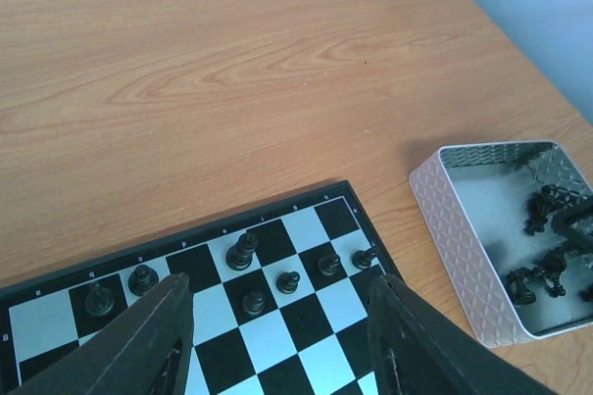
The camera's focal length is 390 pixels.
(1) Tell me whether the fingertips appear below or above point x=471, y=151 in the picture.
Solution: below
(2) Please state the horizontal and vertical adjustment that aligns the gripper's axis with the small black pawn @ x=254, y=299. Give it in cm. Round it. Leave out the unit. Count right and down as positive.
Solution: (-2, 13)
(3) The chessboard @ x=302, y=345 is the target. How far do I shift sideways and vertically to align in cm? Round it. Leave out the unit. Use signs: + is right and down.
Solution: (2, 16)
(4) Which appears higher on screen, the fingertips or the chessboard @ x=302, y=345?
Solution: the fingertips
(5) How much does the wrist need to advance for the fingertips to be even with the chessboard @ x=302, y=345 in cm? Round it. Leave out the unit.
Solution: 12
